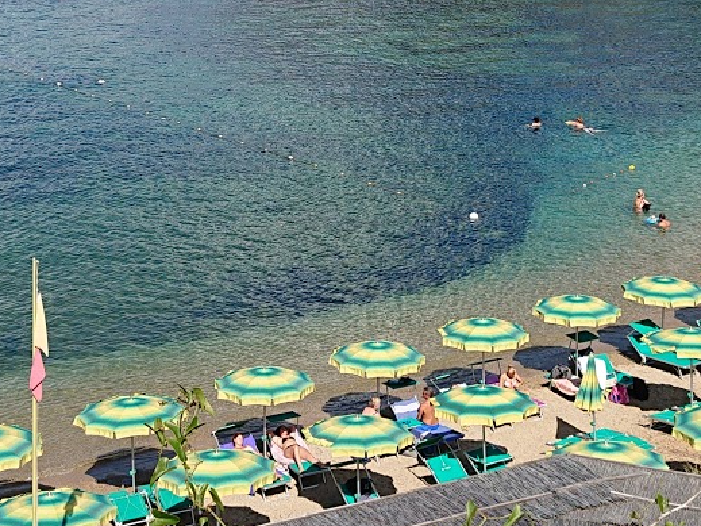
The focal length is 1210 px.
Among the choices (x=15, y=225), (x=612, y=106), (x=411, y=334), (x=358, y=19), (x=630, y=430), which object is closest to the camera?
(x=630, y=430)

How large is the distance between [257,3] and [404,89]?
17.7 metres

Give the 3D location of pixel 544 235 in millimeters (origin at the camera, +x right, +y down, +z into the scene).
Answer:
(4843, -708, 30170)

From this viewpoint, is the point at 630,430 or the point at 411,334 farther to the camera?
the point at 411,334

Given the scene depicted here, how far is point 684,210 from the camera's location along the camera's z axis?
1257 inches

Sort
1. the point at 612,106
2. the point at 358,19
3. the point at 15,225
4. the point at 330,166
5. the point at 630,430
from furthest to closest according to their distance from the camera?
the point at 358,19 → the point at 612,106 → the point at 330,166 → the point at 15,225 → the point at 630,430

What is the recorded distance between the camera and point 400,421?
20.3 metres

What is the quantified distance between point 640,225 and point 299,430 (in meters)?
14.2

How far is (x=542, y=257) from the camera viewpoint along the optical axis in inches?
1134

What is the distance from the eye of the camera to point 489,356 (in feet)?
79.5

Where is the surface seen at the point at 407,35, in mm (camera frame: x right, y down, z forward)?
(2503, -10011, 52490)

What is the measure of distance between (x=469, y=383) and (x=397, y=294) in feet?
15.9

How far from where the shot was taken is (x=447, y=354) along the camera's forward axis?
79.1 feet

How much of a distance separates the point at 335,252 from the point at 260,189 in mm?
4796

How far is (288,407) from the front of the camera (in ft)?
72.0

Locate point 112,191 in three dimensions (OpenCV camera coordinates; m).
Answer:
(-6.33, -1.94, 32.09)

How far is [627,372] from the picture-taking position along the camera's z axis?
74.9 feet

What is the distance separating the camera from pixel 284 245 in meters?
29.1

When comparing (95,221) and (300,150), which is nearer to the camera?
(95,221)

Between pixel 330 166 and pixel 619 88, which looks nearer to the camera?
pixel 330 166

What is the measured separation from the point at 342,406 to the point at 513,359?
4083 mm

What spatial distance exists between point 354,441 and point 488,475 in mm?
3934

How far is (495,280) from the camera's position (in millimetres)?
27475
